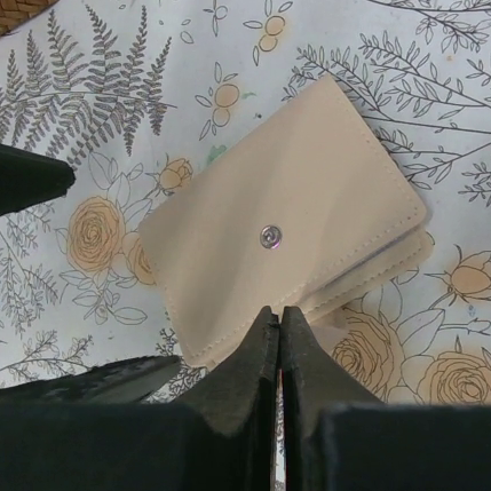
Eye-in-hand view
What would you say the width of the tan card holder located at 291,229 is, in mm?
It's about 104 mm across.
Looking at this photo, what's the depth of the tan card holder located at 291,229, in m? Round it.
Around 0.18 m.
